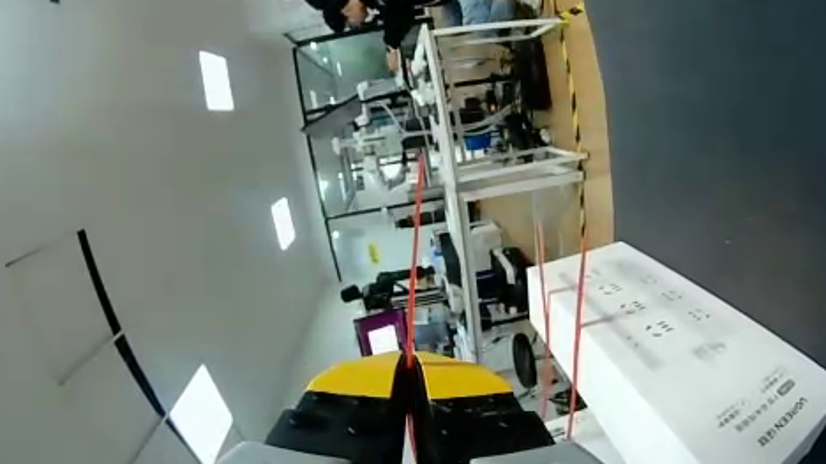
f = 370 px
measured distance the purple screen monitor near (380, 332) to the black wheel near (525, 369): 40.7 in
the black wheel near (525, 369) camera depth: 68.9 in
